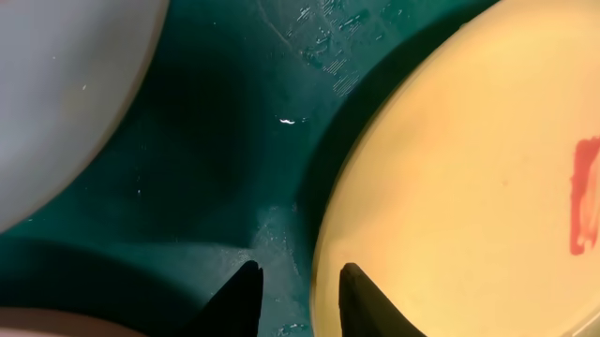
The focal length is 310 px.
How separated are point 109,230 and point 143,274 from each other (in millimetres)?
19

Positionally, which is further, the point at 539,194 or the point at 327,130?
the point at 539,194

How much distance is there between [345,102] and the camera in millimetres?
97

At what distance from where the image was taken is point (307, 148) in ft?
0.33

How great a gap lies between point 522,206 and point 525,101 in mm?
42

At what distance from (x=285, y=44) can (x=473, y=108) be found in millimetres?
67

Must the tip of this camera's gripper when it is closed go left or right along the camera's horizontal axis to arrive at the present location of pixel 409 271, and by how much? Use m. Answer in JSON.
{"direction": "right", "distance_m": 0.042}

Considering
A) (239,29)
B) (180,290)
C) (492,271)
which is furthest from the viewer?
(492,271)

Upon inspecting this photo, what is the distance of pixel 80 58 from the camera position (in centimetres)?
7.6

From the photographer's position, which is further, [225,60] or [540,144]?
[540,144]

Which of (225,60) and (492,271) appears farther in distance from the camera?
(492,271)

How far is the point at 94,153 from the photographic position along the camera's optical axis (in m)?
0.09

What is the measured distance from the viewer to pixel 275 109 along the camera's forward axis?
94mm

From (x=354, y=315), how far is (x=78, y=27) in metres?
0.10

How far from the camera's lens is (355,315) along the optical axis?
0.07 meters

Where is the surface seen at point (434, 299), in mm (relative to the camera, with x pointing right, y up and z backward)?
(55, -53, -124)

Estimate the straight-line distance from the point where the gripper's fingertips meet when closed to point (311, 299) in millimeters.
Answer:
29

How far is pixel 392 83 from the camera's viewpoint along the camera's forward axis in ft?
0.32

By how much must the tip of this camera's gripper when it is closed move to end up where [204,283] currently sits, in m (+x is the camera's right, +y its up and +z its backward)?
(-0.033, -0.007, -0.013)

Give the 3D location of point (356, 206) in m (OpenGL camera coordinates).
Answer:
(0.019, -0.013, -0.103)

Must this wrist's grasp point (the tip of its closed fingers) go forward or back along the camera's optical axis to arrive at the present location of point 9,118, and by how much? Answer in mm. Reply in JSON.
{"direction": "back", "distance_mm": 20}

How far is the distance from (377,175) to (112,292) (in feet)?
0.32

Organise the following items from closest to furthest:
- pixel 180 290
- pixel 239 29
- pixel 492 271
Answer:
pixel 239 29, pixel 180 290, pixel 492 271

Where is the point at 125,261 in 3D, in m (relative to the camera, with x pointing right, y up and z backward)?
(-0.058, -0.030, -0.100)

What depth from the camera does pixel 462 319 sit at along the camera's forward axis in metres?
0.13

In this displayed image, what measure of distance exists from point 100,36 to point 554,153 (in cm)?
15.7

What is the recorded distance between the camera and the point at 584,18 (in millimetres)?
103
